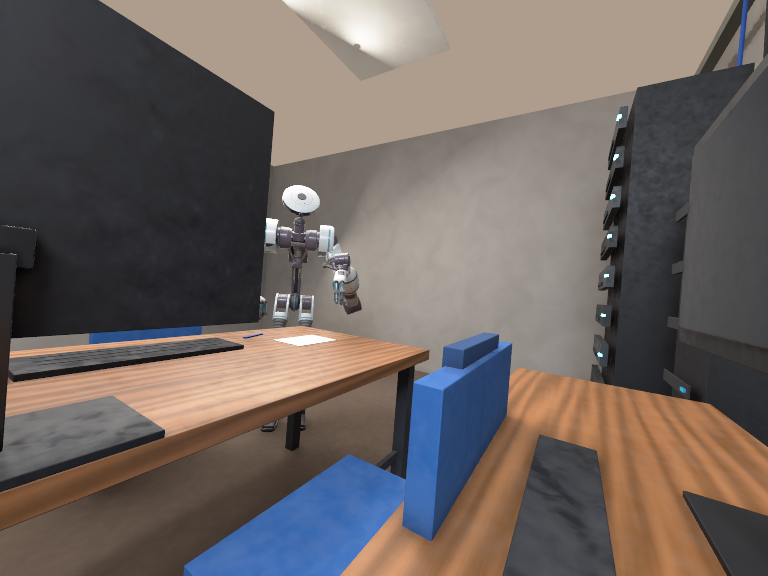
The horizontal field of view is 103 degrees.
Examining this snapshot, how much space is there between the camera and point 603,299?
2944 mm

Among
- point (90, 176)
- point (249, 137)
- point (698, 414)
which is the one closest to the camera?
point (90, 176)

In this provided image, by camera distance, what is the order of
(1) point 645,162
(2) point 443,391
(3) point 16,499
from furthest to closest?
(1) point 645,162, (3) point 16,499, (2) point 443,391

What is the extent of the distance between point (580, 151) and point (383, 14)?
7.344ft

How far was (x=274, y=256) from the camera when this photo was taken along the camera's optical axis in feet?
17.919

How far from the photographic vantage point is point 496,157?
3.517 m

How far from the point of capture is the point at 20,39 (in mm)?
462

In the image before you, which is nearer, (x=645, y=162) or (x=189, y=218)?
(x=189, y=218)

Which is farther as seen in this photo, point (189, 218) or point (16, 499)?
point (189, 218)

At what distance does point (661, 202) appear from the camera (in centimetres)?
170.6

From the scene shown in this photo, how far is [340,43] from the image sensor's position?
99.59 inches

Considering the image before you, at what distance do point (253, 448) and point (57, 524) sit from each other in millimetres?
817

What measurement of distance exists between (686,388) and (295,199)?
7.139ft

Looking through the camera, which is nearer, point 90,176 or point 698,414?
point 90,176

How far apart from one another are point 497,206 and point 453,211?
514 millimetres

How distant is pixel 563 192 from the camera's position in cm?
315.3

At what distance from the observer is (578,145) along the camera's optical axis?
10.171 ft

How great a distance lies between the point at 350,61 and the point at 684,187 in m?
2.635

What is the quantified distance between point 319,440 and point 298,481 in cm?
42.7

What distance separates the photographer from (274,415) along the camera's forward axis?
742 mm

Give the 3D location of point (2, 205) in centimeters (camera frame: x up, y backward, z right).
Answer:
(12.3, -45.8, -56.7)

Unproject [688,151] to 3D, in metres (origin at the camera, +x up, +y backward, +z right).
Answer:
(0.734, -1.656, 1.637)

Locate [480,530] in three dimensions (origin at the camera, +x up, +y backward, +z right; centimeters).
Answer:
(-30.3, -38.5, 12.1)
